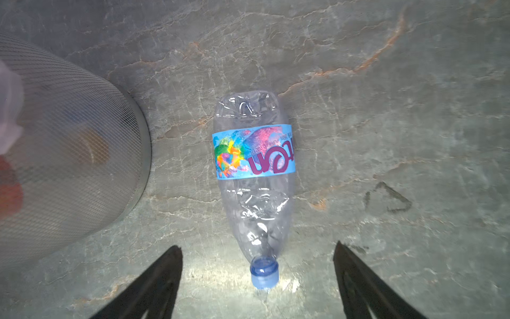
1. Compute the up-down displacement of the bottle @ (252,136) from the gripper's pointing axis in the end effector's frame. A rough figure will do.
Up: 2 cm.
